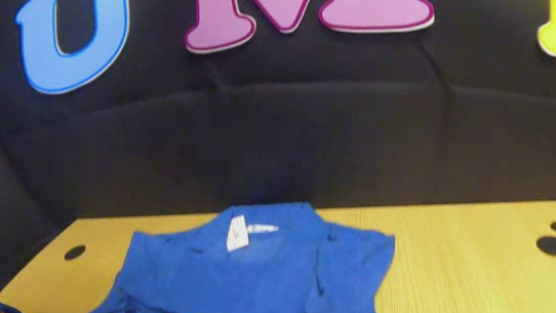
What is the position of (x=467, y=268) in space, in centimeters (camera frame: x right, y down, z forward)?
(22.2, 14.3, 31.9)

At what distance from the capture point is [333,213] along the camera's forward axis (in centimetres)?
54.6

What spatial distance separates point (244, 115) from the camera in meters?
0.530

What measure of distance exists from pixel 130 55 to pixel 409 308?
59.8cm

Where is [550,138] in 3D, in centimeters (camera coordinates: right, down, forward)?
(41.9, -6.1, 39.2)

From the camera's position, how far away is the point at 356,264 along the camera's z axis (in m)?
0.360

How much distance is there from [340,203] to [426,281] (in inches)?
10.38

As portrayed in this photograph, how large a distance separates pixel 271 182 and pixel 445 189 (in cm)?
30.2

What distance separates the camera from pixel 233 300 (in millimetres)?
325

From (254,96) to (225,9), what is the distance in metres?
0.167

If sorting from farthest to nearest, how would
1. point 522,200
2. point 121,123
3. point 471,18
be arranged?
point 121,123 > point 522,200 > point 471,18

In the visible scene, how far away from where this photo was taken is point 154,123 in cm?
57.3

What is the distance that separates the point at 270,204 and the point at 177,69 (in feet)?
1.057

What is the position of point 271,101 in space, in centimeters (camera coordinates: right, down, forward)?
(-1.3, -9.8, 50.6)

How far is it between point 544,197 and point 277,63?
0.516 meters

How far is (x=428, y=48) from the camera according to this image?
40.2 centimetres

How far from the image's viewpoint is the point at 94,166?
653mm

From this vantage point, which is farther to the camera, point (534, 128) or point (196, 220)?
point (196, 220)

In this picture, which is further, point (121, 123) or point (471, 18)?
point (121, 123)

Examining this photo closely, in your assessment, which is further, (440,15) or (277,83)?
(277,83)

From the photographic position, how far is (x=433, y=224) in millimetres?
434

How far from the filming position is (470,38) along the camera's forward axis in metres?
0.374

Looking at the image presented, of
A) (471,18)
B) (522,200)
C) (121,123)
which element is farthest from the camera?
(121,123)
